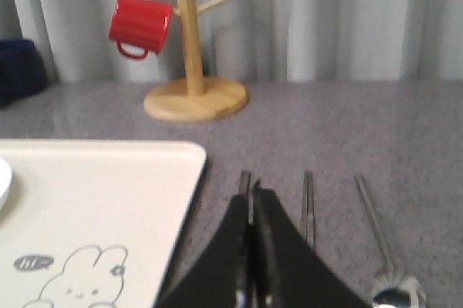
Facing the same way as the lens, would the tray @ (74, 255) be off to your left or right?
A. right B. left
B
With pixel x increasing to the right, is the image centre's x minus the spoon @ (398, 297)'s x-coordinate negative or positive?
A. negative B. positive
A
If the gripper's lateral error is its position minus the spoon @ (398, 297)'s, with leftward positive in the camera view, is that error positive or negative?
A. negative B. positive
B
